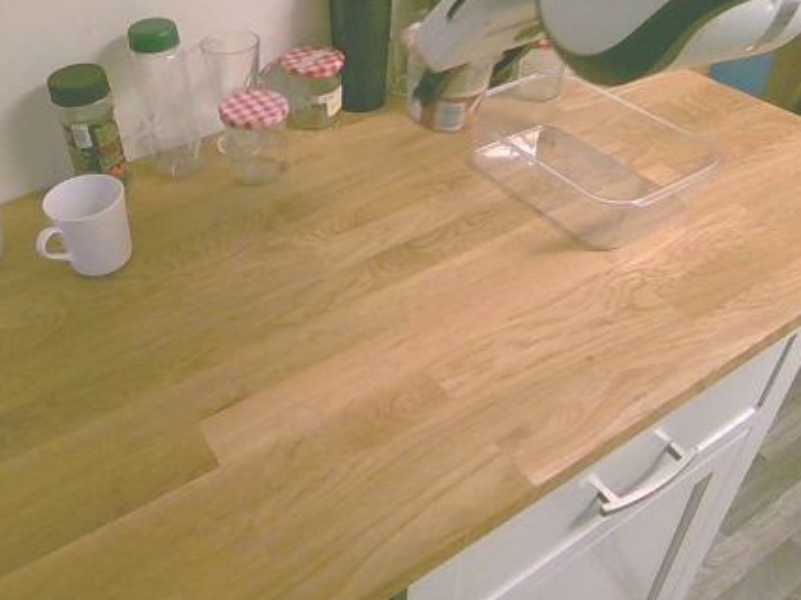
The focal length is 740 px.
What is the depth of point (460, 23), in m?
0.536
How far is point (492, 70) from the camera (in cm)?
70.0
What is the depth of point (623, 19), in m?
0.382
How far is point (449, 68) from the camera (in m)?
0.632
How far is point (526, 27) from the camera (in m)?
0.587
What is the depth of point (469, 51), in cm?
57.5
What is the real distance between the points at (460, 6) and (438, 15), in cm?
2.9
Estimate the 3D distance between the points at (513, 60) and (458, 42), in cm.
15.8
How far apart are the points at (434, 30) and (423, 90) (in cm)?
13.2
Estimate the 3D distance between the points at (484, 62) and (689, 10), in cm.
34.8
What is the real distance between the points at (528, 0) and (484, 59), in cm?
16.6
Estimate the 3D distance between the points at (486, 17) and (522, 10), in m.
0.037
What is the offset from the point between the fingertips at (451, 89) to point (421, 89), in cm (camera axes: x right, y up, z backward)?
-3.2, -0.4, 2.2
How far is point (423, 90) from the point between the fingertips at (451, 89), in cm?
3.9
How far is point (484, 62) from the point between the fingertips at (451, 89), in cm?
4.0
